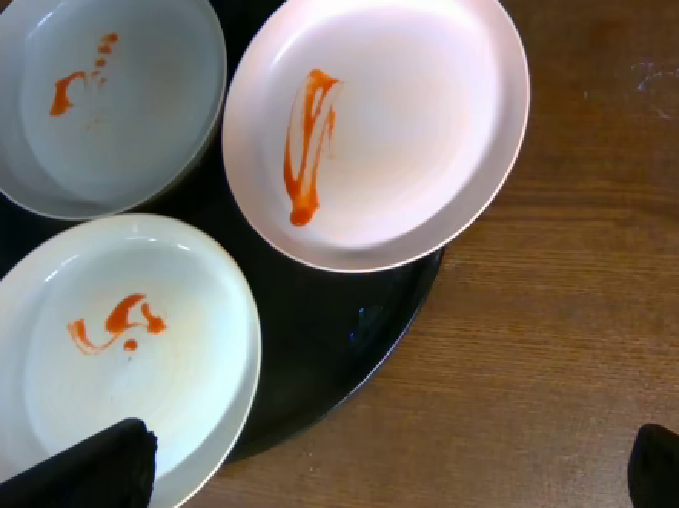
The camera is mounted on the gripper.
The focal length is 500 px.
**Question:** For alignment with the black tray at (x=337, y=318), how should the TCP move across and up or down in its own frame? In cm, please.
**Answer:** 3.3 cm left, 8.4 cm down

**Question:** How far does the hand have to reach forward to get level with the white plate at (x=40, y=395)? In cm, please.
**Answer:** Around 16.9 cm

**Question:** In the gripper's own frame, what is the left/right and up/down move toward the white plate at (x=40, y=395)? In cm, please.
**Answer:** 21.4 cm left, 12.7 cm down

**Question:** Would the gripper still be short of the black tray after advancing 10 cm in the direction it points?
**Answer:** Yes

